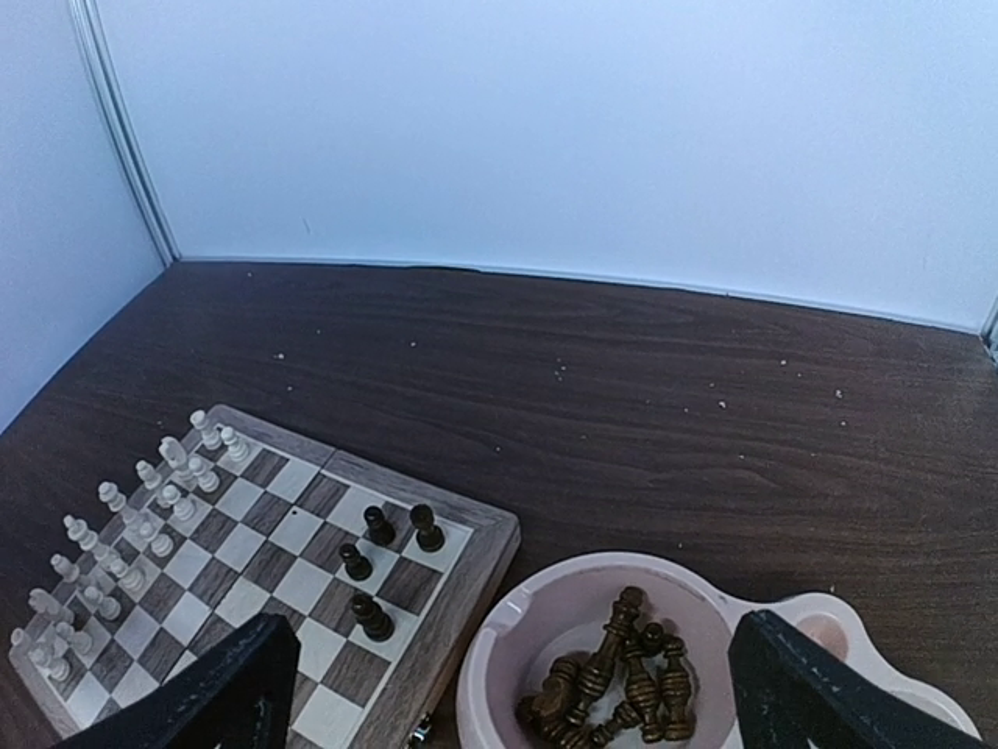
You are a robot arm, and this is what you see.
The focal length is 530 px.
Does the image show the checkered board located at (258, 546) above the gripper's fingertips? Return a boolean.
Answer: True.
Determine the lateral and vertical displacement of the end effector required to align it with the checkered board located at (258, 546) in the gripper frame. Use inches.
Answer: The sideways and vertical offset from the gripper's axis to the checkered board located at (258, 546) is 6.4 in to the left and 5.5 in down.
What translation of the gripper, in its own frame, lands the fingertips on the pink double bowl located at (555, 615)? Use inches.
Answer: You'd move 1.0 in to the right, 5.4 in down and 4.9 in forward.
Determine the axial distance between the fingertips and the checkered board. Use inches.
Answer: 6.7 in or so.
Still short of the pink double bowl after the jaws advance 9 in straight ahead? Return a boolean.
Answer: false
